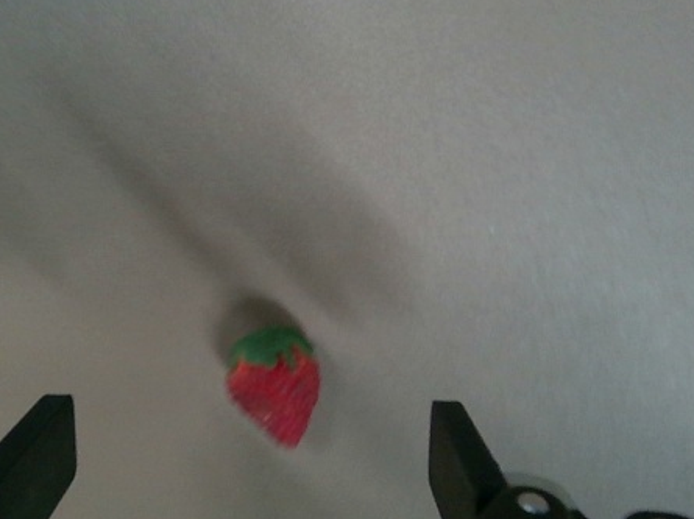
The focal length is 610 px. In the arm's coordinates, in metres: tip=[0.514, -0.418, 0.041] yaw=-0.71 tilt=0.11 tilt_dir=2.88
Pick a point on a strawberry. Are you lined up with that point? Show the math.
Strawberry: at (272, 382)
Going straight down, the gripper lands at: (264, 400)
Gap right in the image ≈ 0.002 m
Gap up in the image ≈ 0.006 m
Image right, in the arm's axes = (cos(yaw), sin(yaw)) = (cos(-0.71), sin(-0.71)) = (0.758, -0.652)
Image up, in the arm's axes = (-sin(yaw), cos(yaw)) = (0.652, 0.758)
Move = gap right · image right + gap up · image up = 0.002 · (0.758, -0.652) + 0.006 · (0.652, 0.758) = (0.005, 0.003) m
Goal = tip + move = (0.514, -0.418) + (0.005, 0.003) = (0.519, -0.415) m
Length of the move = √(0.005² + 0.003²) = 0.006 m
Lined up (within 0.02 m)? 0.006 < 0.02, so yes
